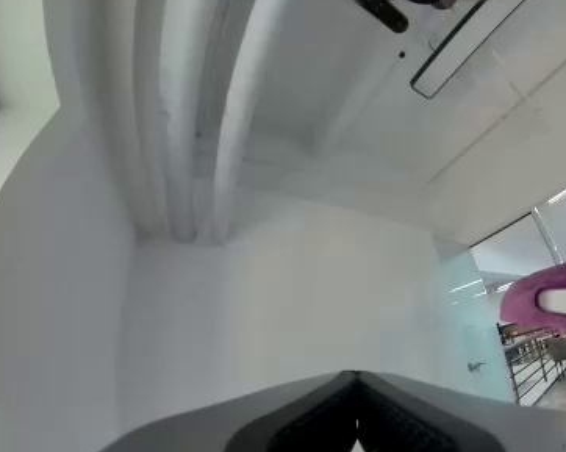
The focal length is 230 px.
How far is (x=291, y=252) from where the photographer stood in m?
1.45

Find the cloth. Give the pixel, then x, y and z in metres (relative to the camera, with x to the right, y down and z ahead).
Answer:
[527,299], at (0.272, 0.079, 0.165)

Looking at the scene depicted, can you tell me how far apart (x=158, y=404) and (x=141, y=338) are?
0.32 m

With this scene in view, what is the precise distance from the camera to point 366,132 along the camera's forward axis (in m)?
1.77

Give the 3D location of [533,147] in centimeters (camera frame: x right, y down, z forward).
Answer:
(187.2, -71.5, 115.1)

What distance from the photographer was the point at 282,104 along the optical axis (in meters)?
1.76

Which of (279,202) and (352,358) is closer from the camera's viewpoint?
(352,358)

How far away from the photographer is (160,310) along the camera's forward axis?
3.753ft

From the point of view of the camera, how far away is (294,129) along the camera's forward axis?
193.1 centimetres

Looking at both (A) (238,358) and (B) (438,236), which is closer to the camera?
(A) (238,358)

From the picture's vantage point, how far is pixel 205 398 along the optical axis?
0.99 meters

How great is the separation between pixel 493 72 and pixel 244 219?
191.9cm

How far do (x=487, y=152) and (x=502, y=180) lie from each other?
29.1cm

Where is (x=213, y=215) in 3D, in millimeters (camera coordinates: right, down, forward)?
(-355, -58, 1250)

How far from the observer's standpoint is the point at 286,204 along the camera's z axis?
1.62 metres

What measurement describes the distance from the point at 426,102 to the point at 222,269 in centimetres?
177.2

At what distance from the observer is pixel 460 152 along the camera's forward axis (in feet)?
5.61
